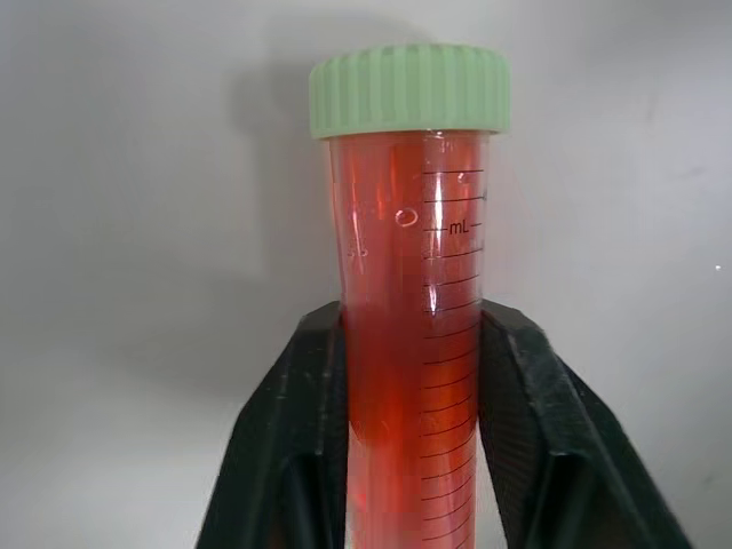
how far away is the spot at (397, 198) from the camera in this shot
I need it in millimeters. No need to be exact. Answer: about 76 mm
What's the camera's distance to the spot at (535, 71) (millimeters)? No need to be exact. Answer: about 89 mm
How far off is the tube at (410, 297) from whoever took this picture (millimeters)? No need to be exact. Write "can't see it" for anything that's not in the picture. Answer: about 80 mm
